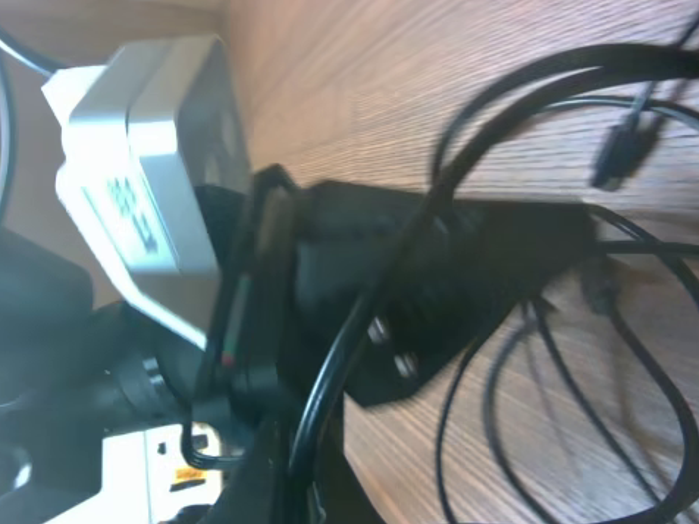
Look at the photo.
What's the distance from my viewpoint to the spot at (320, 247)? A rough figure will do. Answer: 0.12m
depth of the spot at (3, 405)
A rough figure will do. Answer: 0.15m
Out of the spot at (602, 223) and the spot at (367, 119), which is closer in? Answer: the spot at (602, 223)
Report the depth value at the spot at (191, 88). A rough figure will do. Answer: 0.10m
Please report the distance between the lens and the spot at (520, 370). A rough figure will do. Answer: 0.23m
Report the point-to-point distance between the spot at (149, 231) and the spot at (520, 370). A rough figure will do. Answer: 0.18m
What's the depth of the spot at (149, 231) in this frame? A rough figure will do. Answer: 0.11m
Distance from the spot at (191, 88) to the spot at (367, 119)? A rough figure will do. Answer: 0.27m
